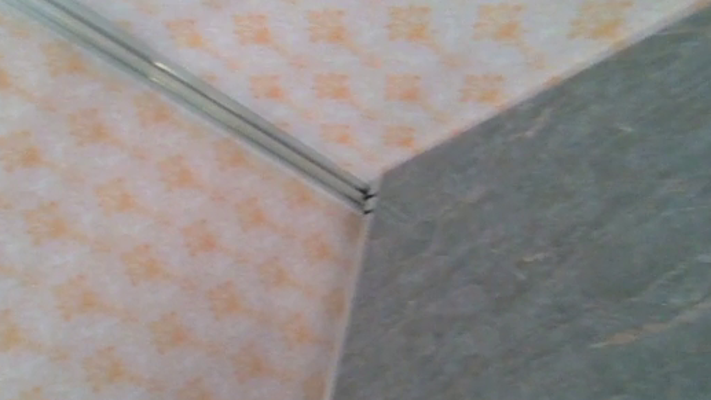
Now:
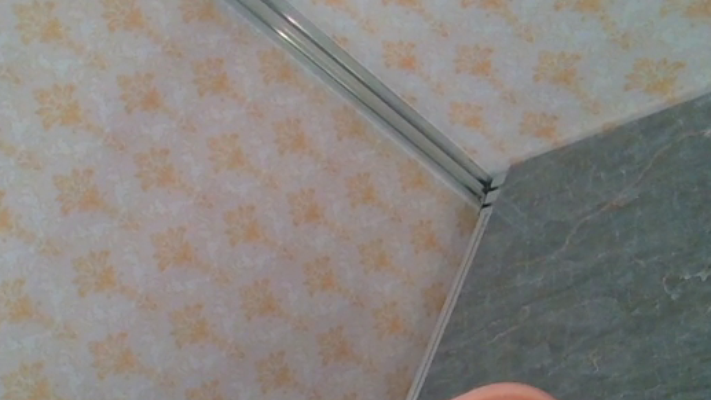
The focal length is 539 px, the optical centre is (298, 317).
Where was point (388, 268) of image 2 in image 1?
[287, 283]
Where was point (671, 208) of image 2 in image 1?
[511, 201]
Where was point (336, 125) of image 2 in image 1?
[217, 157]
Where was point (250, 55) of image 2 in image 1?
[124, 101]
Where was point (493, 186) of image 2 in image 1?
[371, 193]
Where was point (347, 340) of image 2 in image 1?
[259, 356]
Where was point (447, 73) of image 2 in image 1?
[311, 99]
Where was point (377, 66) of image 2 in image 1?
[247, 98]
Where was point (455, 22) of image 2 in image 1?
[309, 55]
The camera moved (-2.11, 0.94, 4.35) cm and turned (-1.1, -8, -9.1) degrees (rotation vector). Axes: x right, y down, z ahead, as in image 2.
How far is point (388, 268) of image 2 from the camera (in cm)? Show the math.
Match in image 1: (287, 283)
Lens distortion: small
Without the rotation = (287, 283) rotated by (1.1, 8, 9.1) degrees = (369, 277)
Disparity in x = 369 - 388 = -19 px
Pixels from centre = 369 - 298 = 71 px
Depth = (focal length · move right - pixels from centre · move ahead) / disparity = (539 · (-2.11) - 71 · 4.35) / (-19) = (-1137.29 - 308.85) / (-19) = -1446.14 / (-19) = 76.1 cm
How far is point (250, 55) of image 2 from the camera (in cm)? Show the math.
Match in image 1: (124, 101)
Lens distortion: small
Without the rotation = (124, 101) rotated by (1.1, 8, 9.1) degrees = (238, 77)
Disparity in y = 77 - 55 = 22 px
Pixels from centre = 77 - 317 = -240 px
Depth = (focal length · move down - pixels from centre · move ahead) / disparity = (539 · 0.94 - (-240) · 4.35) / 22 = (506.66 - (-1044)) / 22 = 1550.66 / 22 = 70.5 cm
